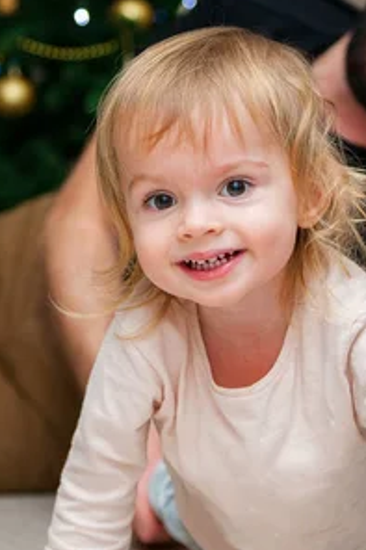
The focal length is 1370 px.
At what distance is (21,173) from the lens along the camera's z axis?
2.55 meters

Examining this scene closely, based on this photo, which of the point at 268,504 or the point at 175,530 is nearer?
the point at 268,504

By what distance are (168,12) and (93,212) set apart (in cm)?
109

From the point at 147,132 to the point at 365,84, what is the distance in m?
0.55

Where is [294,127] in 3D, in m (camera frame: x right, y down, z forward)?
(0.07, -0.10, 0.92)

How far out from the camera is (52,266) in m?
1.52

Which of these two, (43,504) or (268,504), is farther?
(43,504)

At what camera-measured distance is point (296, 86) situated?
36.8 inches

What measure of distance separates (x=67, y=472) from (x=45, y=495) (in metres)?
0.67

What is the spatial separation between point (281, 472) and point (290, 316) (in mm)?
110

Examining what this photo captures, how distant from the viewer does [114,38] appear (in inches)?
97.2

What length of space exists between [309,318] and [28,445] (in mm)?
731

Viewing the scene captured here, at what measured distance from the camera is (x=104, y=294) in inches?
41.0

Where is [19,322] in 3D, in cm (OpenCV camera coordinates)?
(-20, 6, 171)

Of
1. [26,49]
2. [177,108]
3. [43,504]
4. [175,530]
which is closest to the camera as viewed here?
[177,108]

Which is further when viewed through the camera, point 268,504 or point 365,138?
point 365,138

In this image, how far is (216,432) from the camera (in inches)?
38.2

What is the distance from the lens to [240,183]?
90 cm

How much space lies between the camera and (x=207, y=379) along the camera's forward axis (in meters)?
0.98

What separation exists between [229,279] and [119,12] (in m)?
1.60

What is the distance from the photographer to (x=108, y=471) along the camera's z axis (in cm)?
98

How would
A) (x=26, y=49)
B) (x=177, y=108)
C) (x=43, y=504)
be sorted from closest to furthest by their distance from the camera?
1. (x=177, y=108)
2. (x=43, y=504)
3. (x=26, y=49)

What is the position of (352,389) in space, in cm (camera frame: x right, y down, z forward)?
(12, 8, 94)
